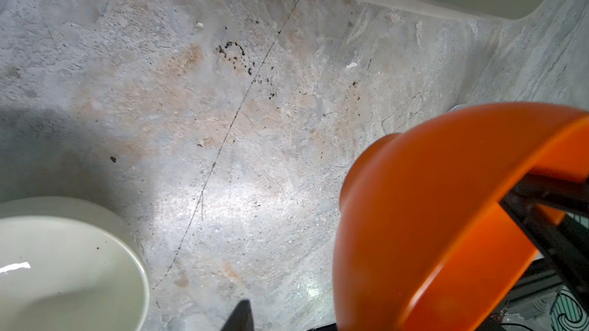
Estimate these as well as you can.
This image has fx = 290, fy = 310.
Distance from the fingertips to the cream bowl at 15,298: 23.8 cm.
